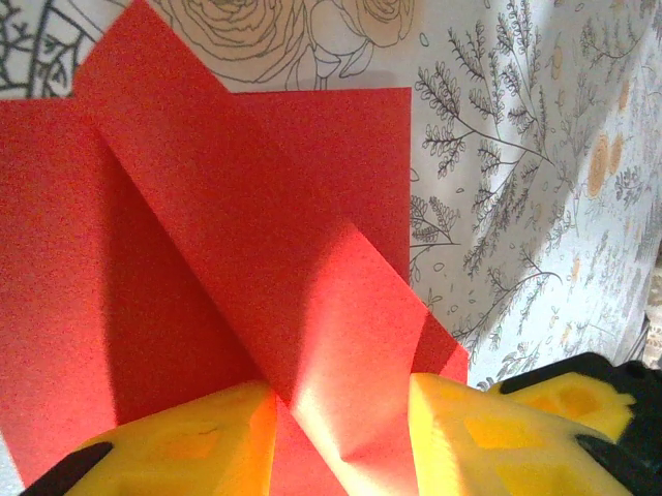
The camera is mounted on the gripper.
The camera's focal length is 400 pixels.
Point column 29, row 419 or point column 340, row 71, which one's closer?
Point column 29, row 419

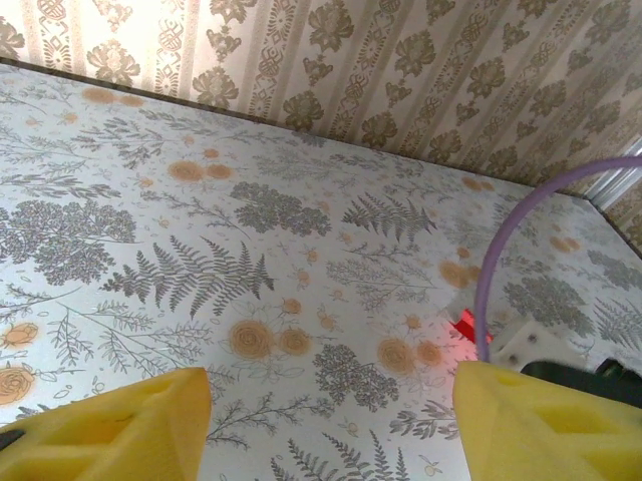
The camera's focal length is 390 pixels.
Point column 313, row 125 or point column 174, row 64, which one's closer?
Point column 174, row 64

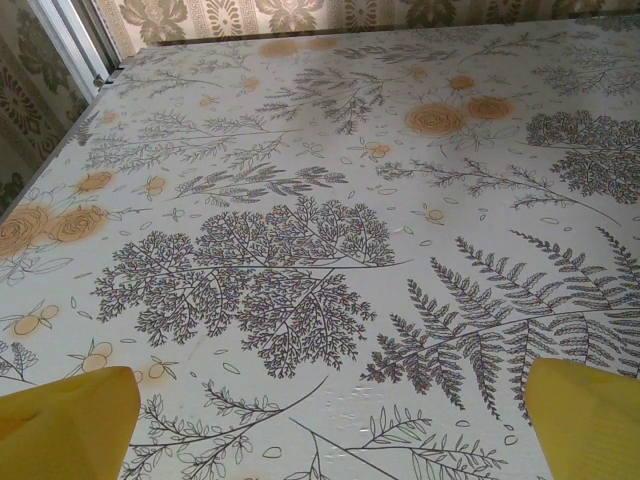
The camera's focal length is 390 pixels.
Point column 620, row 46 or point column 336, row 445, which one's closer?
Point column 336, row 445

